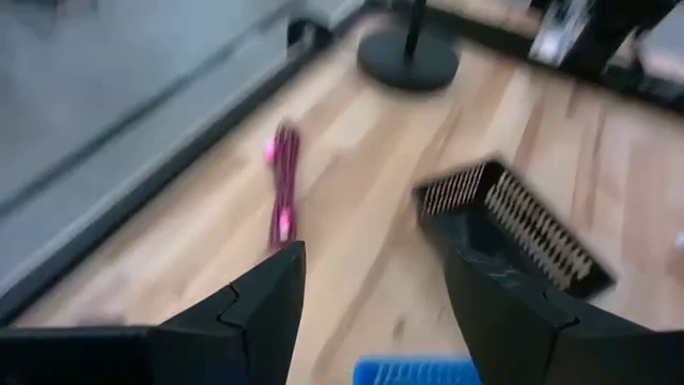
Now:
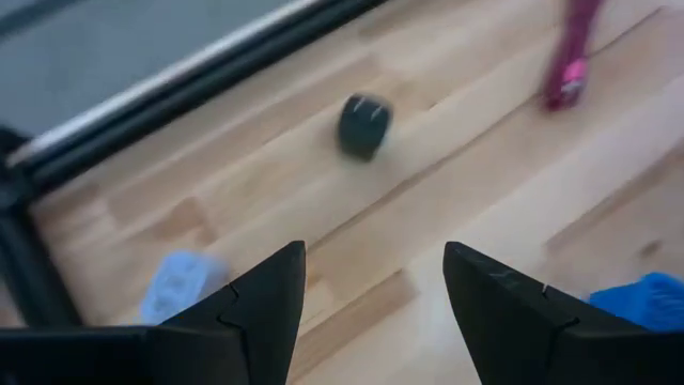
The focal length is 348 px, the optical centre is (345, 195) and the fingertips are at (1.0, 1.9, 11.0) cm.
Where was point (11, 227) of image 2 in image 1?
out of view
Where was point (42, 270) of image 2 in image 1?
out of view
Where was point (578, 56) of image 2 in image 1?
[284, 205]
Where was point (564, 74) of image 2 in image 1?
[280, 221]
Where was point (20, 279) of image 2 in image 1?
out of view
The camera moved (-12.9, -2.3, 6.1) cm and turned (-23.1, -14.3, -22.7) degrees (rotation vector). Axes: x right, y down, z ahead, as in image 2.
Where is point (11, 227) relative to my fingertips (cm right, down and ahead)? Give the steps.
Same point in image 1: out of view, so can't triangulate
Depth: about 22.7 cm
Right of the camera: about -22.1 cm
Down from the camera: about 2.1 cm
From the fingertips = (right, down, depth) - fingertips = (-22.1, 2.1, 22.7) - (1.0, 1.9, 11.0) = (-23.1, 0.2, 11.7) cm
If I closed now, would that point be between the fingertips? no
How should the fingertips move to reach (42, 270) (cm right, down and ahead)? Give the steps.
Same point in image 1: out of view, so can't triangulate
Depth: about 22.7 cm
Right of the camera: about -20.1 cm
Down from the camera: about 4.9 cm
From the fingertips = (right, down, depth) - fingertips = (-20.1, 4.9, 22.7) - (1.0, 1.9, 11.0) = (-21.1, 3.0, 11.7) cm
If I closed now, would that point be between the fingertips? no
